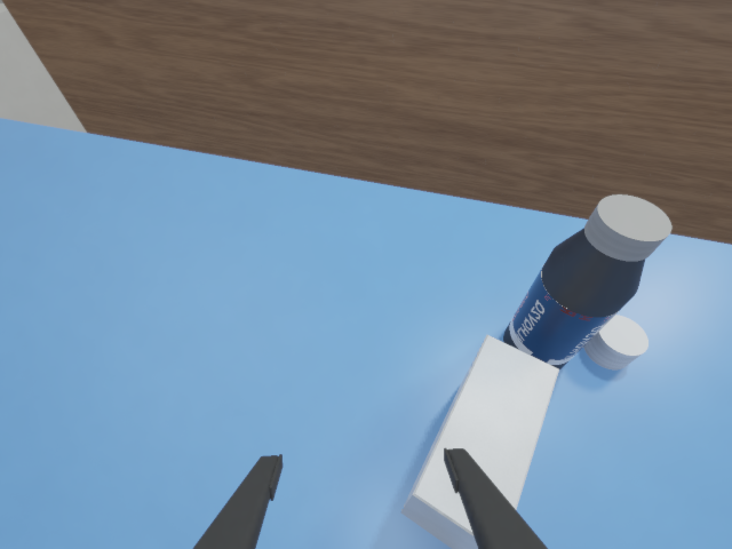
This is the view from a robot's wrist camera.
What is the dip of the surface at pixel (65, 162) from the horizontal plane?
0°
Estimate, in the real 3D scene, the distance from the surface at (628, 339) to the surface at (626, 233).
12 centimeters
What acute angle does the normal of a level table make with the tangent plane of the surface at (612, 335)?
90°
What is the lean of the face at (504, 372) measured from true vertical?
90°
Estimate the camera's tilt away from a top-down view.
38°
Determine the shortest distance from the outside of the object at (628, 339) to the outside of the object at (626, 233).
1 centimeter
